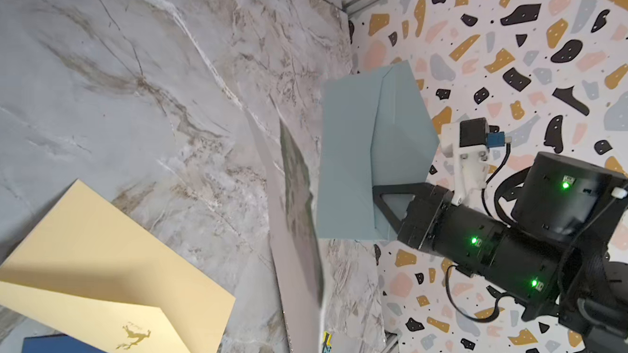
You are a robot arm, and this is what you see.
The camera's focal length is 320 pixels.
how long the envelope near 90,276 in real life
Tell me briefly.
Roughly 0.216 m.
